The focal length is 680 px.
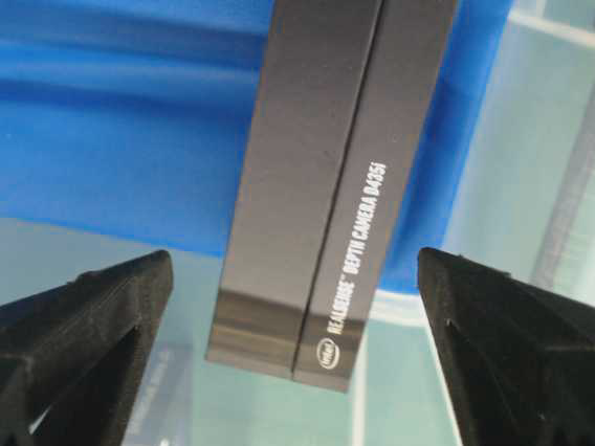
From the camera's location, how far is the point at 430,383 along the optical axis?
29.7 centimetres

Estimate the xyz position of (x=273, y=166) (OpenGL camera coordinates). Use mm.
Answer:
(-7, 18, -214)

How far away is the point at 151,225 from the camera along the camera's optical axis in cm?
31.3

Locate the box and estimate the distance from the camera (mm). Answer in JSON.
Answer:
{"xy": [323, 172], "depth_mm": 213}

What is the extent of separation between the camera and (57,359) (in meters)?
0.10

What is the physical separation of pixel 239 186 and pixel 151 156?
9.7cm

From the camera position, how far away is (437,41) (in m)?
0.20

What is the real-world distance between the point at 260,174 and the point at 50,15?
13.4cm

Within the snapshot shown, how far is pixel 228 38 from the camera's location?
28.2 cm

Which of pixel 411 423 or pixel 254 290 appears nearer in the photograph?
pixel 254 290

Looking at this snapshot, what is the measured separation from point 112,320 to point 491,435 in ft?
0.23

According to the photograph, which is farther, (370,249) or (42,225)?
(42,225)

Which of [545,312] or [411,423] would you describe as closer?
[545,312]

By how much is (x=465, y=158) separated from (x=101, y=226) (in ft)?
0.55

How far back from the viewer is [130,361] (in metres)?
0.13

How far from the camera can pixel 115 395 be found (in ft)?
0.41

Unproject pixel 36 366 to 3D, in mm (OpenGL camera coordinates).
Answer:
(-36, -20, -94)

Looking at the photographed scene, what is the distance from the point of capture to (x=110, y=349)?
0.12 m
